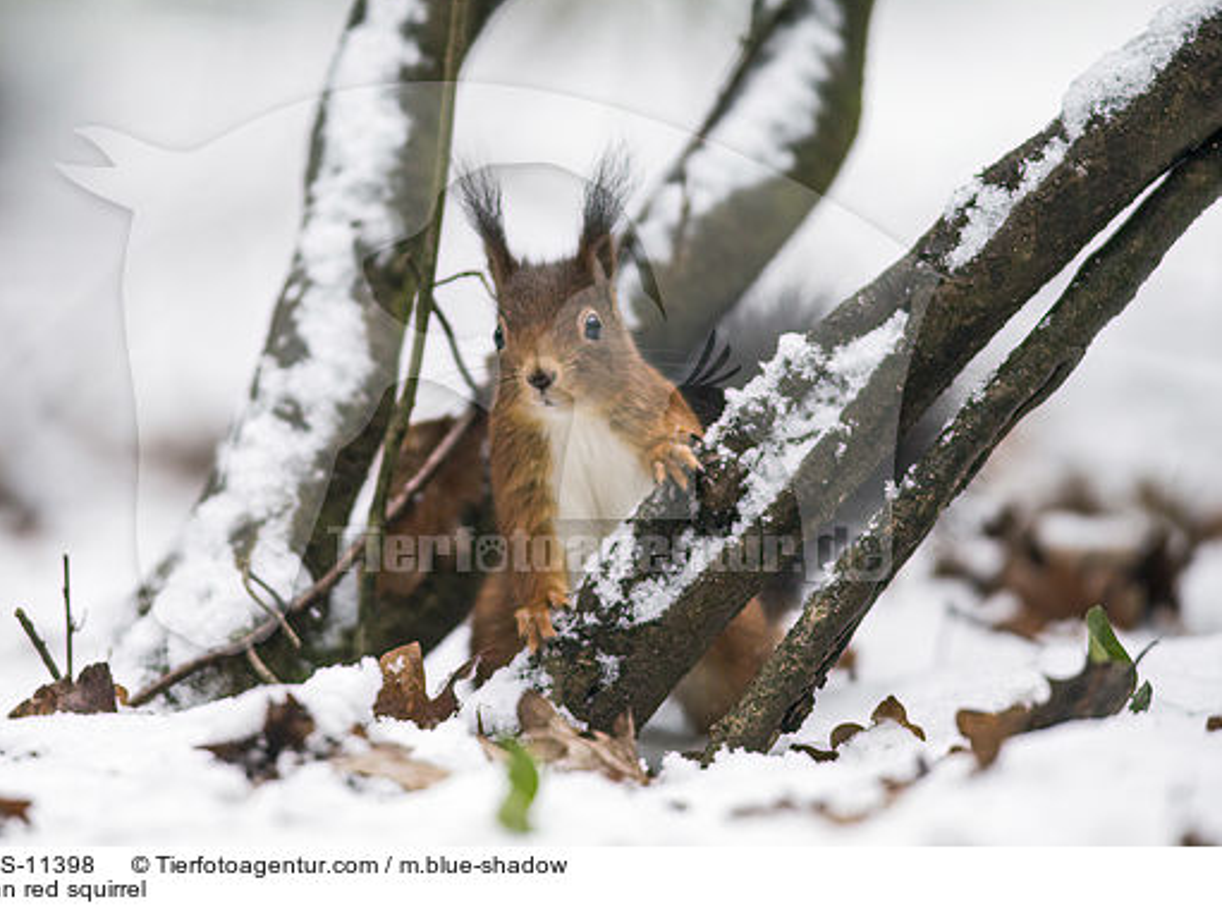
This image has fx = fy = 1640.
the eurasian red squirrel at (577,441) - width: 67 millimetres
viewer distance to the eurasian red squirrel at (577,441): 544 millimetres
